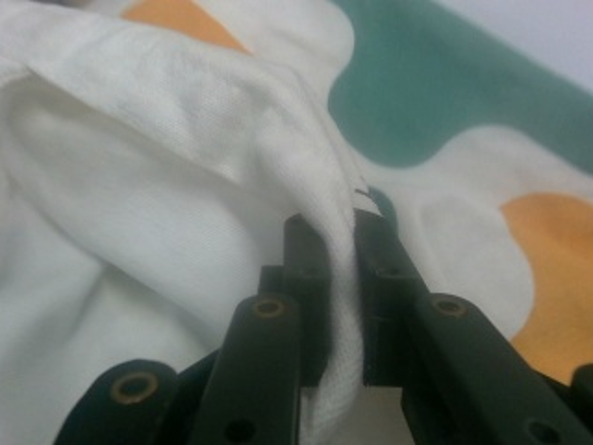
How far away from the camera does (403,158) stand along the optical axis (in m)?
0.186

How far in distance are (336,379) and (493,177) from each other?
0.126 meters

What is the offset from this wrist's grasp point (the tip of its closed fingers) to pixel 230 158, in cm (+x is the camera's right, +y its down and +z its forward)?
(-2.9, -2.6, 0.9)

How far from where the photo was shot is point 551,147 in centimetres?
16.3

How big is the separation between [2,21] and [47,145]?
0.130ft

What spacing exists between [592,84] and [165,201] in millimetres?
250

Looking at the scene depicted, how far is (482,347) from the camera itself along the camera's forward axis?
61 mm

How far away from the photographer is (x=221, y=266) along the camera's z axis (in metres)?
0.124

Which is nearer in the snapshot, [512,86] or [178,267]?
[178,267]

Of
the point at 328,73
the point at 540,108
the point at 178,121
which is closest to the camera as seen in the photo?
the point at 178,121

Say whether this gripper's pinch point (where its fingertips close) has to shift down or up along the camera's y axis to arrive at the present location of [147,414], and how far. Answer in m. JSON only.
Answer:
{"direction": "down", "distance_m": 0.018}

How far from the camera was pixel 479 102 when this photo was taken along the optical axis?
174 mm

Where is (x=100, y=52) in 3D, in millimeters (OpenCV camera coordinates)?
(-58, -50, 119)

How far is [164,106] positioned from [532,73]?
0.479 ft

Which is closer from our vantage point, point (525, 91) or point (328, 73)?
point (525, 91)

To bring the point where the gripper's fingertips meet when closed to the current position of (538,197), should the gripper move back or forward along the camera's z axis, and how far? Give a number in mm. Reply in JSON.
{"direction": "forward", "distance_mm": 50}

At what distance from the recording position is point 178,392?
0.058 m

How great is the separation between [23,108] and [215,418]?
0.124 metres

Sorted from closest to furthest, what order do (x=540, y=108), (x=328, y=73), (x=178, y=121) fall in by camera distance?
(x=178, y=121)
(x=540, y=108)
(x=328, y=73)

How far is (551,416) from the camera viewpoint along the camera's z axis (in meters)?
0.048

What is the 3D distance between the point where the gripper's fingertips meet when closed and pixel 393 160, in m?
0.090

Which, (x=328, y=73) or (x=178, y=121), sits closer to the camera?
(x=178, y=121)

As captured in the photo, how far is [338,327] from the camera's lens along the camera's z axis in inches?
3.35

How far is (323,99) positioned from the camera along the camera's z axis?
203 millimetres

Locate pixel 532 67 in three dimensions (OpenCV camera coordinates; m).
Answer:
(0.097, -0.063, 0.163)

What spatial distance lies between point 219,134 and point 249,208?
0.025 m

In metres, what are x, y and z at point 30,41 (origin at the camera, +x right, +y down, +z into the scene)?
(-0.079, -0.054, 0.119)
